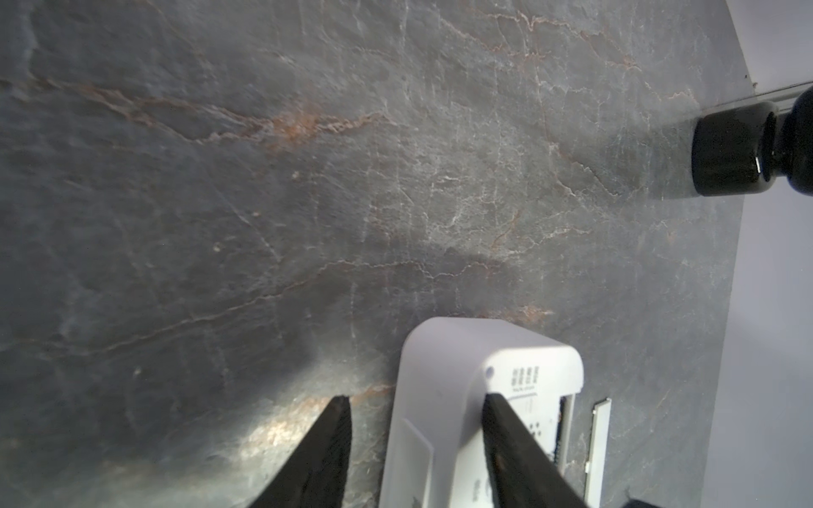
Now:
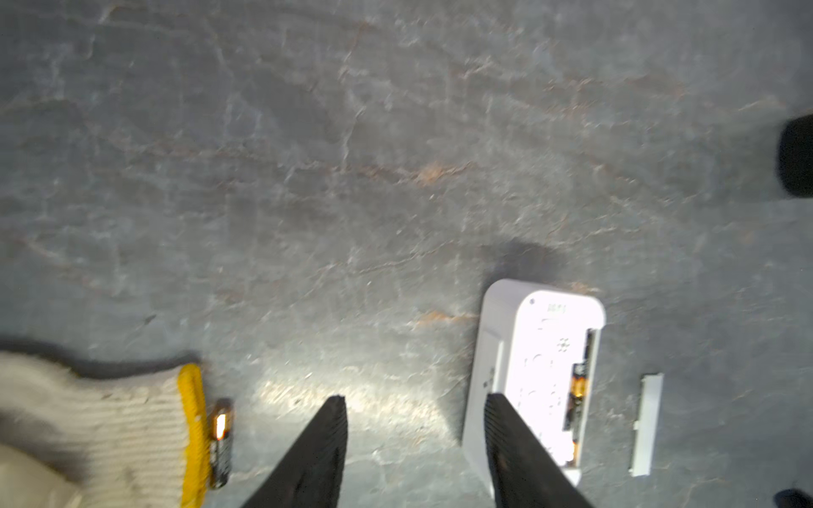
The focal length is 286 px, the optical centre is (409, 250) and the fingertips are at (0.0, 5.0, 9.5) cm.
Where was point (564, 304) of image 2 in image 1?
[535, 365]
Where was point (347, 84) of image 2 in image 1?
out of view
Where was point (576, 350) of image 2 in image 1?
[548, 437]
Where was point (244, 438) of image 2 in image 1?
out of view
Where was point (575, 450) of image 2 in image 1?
out of view
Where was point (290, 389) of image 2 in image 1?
out of view
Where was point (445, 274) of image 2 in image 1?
[331, 323]
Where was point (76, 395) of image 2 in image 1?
out of view
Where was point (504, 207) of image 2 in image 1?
[432, 198]
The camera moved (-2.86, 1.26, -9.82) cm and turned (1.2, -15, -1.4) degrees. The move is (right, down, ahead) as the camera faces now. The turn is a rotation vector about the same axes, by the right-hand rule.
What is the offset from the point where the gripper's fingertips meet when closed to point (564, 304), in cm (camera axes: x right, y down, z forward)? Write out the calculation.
Match in image 1: (535, 365)
Lens distortion: small
Corrected for the turn = (535, 365) rotated by (-1.2, 15, 1.4) degrees = (637, 397)
Disparity in y = 397 − 304 = 93 px
Pixels from centre = 397 − 250 = 147 px
Depth = (focal length × move down − pixels from centre × move ahead) / disparity = (286 × 1.26 − 147 × (-9.82)) / 93 = (360.36 − (-1443.54)) / 93 = 1803.9 / 93 = 19.4 cm
Right of the camera ≈ 10.5 cm
Down from the camera ≈ 3.4 cm
From the fingertips = (right, down, depth) − fingertips = (10.5, 3.4, 19.4) − (0.0, 5.0, 9.5) = (10.5, -1.6, 9.9) cm
Between the fingers? no
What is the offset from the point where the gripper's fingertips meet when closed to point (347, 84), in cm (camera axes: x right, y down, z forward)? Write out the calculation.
Match in image 1: out of view, so can't triangulate
Depth ≈ 18.9 cm
Right of the camera ≈ -4.1 cm
Down from the camera ≈ -10.3 cm
From the fingertips = (right, down, depth) − fingertips = (-4.1, -10.3, 18.9) − (0.0, 5.0, 9.5) = (-4.1, -15.3, 9.4) cm
Between the fingers? no
